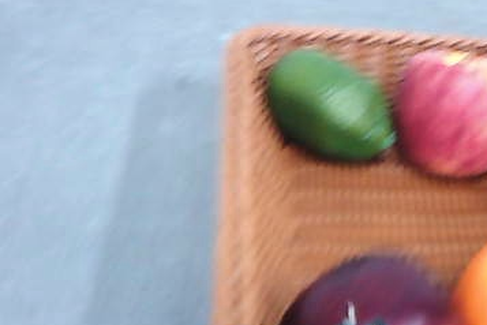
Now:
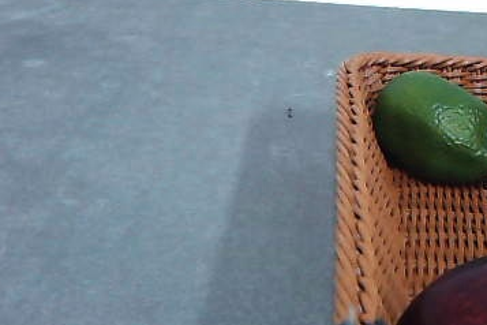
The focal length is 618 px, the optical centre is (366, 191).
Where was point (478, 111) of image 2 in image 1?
[368, 92]
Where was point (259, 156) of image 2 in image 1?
[149, 133]
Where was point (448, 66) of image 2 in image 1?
[341, 40]
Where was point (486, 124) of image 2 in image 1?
[376, 106]
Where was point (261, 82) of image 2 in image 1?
[151, 48]
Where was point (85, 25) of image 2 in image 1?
out of view
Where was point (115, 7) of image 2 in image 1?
out of view
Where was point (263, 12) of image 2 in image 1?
out of view
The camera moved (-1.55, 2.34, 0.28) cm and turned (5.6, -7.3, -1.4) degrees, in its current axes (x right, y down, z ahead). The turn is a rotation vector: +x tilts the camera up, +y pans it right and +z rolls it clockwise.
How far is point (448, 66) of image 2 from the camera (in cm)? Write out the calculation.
In image 1: (341, 40)
Lens distortion: small
With the camera's turn undone = (341, 40) rotated by (-5.6, 7.3, 1.4) degrees = (423, 103)
Disparity in y = 103 - 66 = 37 px
Pixels from centre = 103 - 191 = -88 px
Depth = (focal length * move down - pixels from centre * move ahead) / disparity = (618 * 2.34 - (-88) * 0.28) / 37 = (1446.12 - (-24.64)) / 37 = 1470.76 / 37 = 39.8 cm
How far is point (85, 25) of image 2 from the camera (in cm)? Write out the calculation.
In image 1: out of view, so can't triangulate
Depth by eye ~ 58.3 cm
